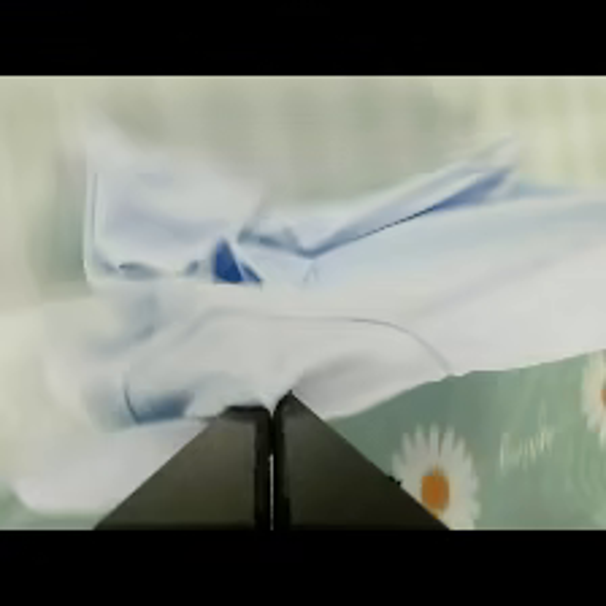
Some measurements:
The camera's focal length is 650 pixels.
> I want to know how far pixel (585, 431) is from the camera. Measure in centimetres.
Pixel (585, 431) sits about 74.3 centimetres away.
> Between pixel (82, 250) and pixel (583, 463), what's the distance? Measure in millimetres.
My estimate is 593 millimetres.
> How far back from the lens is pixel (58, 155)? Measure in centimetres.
Somewhere near 44.7 centimetres.
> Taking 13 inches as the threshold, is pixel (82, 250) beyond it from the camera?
Yes
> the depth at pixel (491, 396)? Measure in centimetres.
Pixel (491, 396) sits about 66.9 centimetres away.
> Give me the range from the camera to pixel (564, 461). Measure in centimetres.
The camera is 71.7 centimetres from pixel (564, 461).
